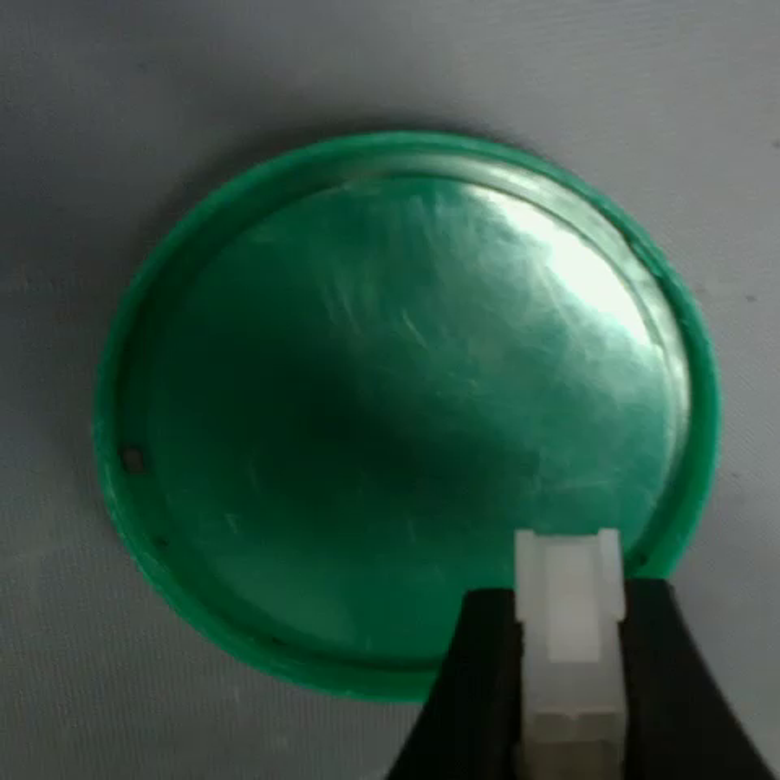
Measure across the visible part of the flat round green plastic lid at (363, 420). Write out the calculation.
Physical span ≈ 8.7 cm
Endpoints: (123, 543), (669, 265)
Apparent span = √((669 - 123)² + (543 - 265)²) = 613 px
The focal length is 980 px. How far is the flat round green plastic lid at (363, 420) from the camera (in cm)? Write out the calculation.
Distance = focal length · physical span / apparent span = 980 · 8.7 / 613 = 13.9 cm
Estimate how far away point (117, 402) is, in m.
0.14
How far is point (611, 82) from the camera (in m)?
0.13
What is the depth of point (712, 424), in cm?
15.2
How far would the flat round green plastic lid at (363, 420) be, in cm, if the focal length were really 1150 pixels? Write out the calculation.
Distance = focal length · physical span / apparent span = 1150 · 8.7 / 613 = 16.3 cm
